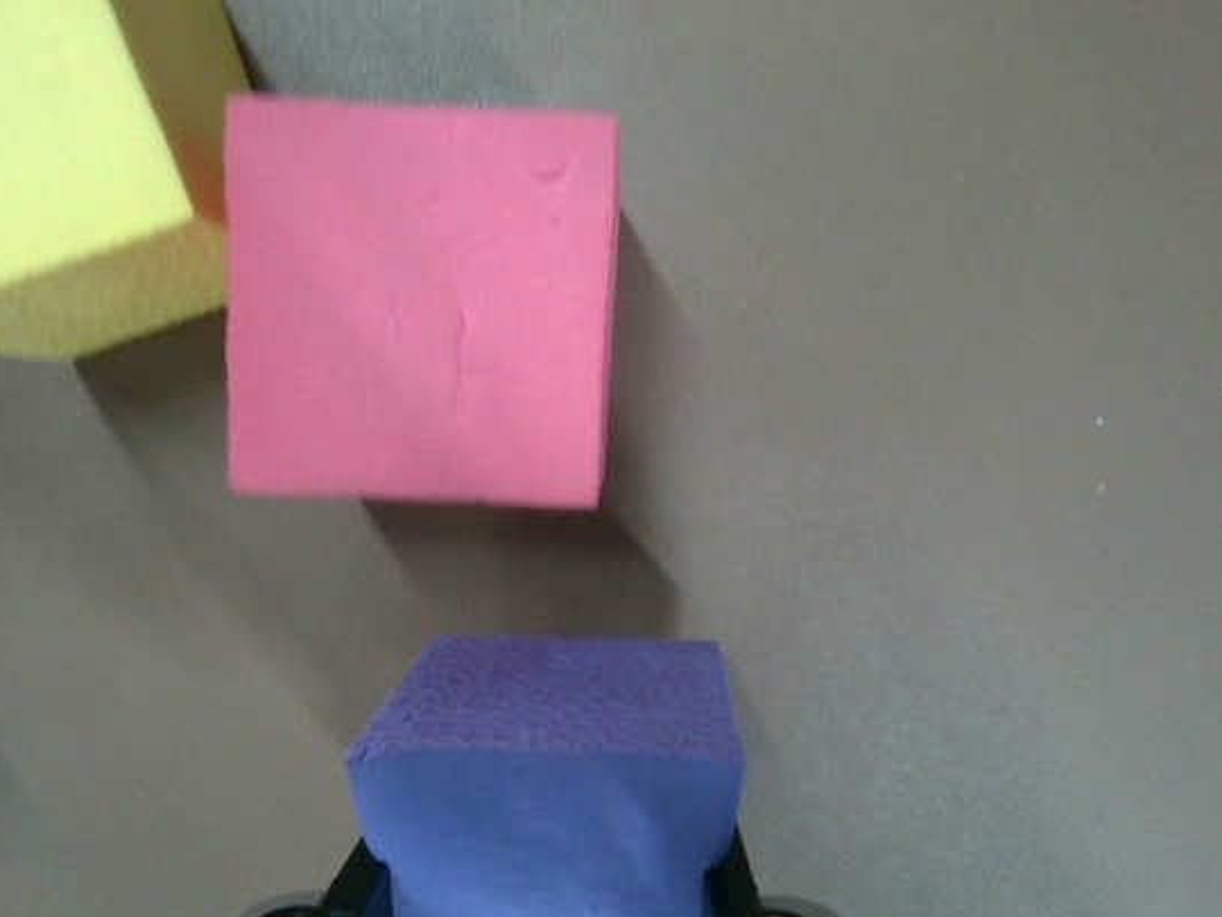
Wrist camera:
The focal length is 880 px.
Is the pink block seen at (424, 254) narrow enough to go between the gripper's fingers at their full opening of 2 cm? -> nope
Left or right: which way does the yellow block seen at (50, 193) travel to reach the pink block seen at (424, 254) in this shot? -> right
